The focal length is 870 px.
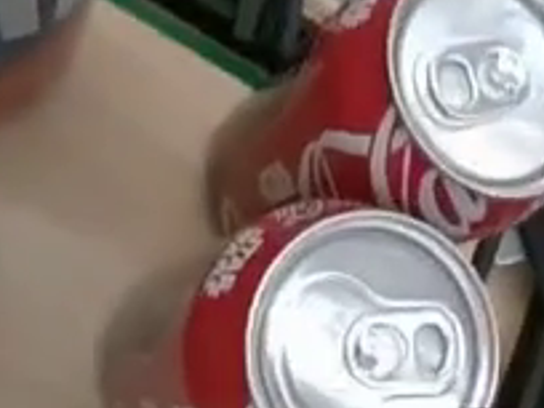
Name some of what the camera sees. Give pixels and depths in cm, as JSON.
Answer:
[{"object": "red cans", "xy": [364, 361], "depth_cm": 15.8}]

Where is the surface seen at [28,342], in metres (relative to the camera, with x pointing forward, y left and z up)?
(0.253, 0.066, -0.039)

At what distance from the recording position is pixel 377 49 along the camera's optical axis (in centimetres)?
17.2

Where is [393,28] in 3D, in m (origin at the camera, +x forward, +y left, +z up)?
(0.171, -0.024, 0.034)

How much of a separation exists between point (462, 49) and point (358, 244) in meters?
0.05

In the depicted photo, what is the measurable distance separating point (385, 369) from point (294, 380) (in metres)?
0.02

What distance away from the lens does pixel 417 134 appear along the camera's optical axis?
169 millimetres

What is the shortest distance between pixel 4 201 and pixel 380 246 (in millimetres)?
133

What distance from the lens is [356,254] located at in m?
0.16

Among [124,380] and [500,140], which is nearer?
[500,140]

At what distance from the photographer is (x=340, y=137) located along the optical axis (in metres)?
0.18

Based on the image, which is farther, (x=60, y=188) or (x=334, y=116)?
(x=60, y=188)

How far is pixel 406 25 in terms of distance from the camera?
172 millimetres

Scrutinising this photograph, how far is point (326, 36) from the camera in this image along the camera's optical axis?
0.19 meters

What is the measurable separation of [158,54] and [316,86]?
10.5cm

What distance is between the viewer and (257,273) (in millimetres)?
158

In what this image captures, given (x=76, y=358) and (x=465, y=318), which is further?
(x=76, y=358)

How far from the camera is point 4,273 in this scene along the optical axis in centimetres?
25.5
